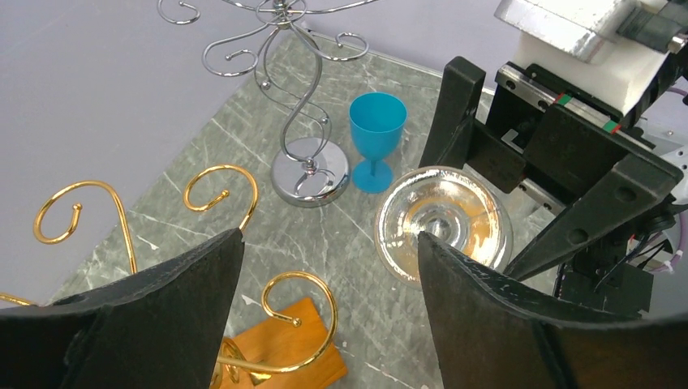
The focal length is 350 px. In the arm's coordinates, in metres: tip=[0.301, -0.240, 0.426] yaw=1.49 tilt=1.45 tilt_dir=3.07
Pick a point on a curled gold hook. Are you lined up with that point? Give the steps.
Curled gold hook: pixel (41, 214)
Where the gripper would land if lowered straight down: (350, 362)
Offset right in the picture ≈ -0.216 m
Offset up in the picture ≈ 0.055 m
Picture right, in the arm's axes = (cos(yaw), sin(yaw)) = (cos(1.49), sin(1.49)) = (0.081, 0.997)
Picture up, in the arm's axes = (-sin(yaw), cos(yaw)) = (-0.997, 0.081)
Move = offset right × picture right + offset up × picture up = -0.216 × (0.081, 0.997) + 0.055 × (-0.997, 0.081) = (-0.072, -0.211) m
Target = tip + move = (0.301, -0.240) + (-0.072, -0.211) = (0.229, -0.451) m
Length of the move = √((-0.072)² + (-0.211)²) = 0.223 m
Lined up (within 0.02 m)? 0.223 ≥ 0.02, so no
